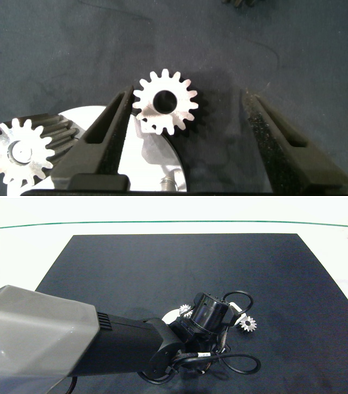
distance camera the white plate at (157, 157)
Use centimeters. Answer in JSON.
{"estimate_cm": 12.9}
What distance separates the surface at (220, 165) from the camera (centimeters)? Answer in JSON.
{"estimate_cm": 13.8}
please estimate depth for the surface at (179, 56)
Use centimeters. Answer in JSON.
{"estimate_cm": 13.5}
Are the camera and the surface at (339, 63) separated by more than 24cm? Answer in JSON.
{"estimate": false}
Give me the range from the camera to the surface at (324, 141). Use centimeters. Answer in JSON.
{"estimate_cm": 13.5}
